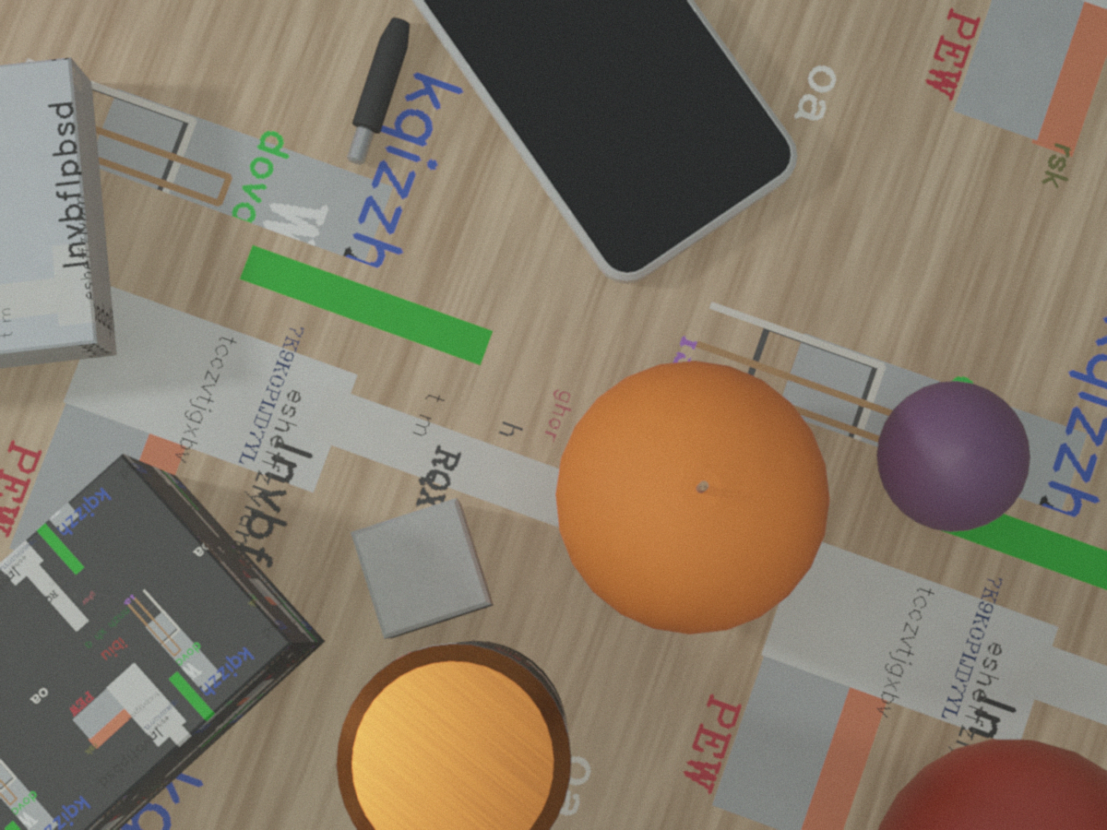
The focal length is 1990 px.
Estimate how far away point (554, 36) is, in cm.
59.3
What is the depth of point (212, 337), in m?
0.591
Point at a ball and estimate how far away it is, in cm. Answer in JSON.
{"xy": [953, 456], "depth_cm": 54.5}
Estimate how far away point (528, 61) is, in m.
0.592
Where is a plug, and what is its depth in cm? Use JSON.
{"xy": [379, 88], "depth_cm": 59.0}
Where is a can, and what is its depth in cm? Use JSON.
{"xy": [456, 743], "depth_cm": 44.6}
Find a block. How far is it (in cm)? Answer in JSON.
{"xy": [422, 569], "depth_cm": 55.3}
